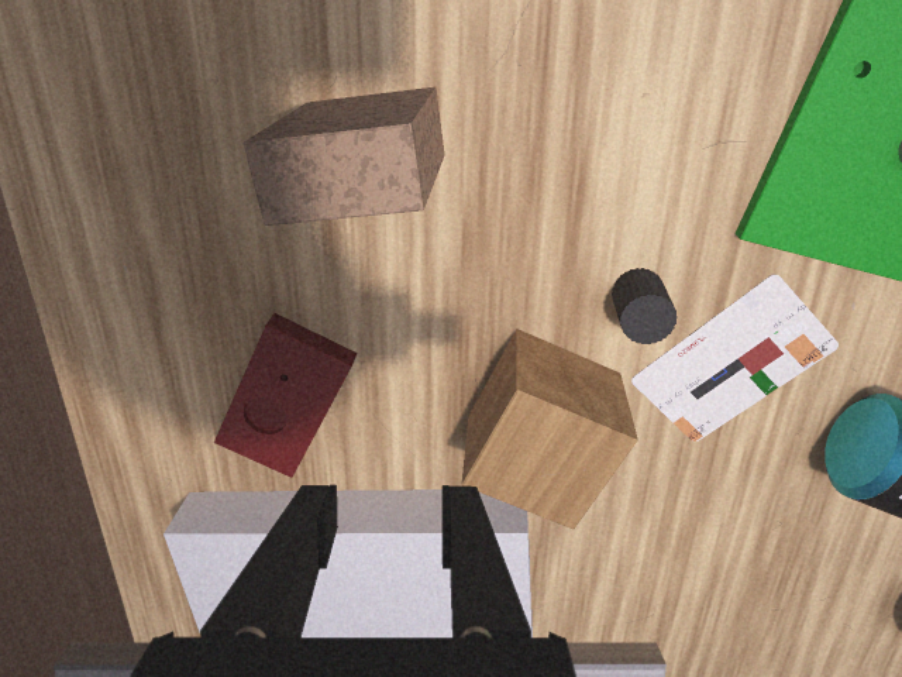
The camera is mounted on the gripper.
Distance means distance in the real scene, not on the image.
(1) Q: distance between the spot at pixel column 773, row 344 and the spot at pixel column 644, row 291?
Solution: Approximately 0.08 m
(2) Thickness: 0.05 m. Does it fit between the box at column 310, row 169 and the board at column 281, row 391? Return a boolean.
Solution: True
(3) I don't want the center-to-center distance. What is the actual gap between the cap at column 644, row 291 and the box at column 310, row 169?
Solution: Approximately 0.10 m
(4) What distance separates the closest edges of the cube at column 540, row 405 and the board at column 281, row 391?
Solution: Approximately 0.07 m
